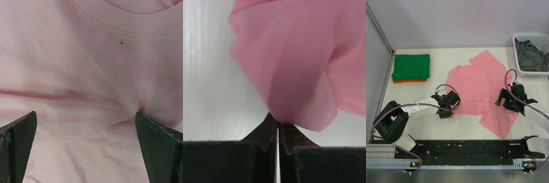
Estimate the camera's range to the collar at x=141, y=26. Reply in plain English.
Roughly 13.2 centimeters from the viewpoint.
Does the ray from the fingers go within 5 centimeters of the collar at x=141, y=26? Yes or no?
No
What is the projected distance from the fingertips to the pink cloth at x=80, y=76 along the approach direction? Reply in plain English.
3.6 centimeters or so.
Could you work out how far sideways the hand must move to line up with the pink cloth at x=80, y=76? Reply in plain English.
About 0.5 centimeters left.
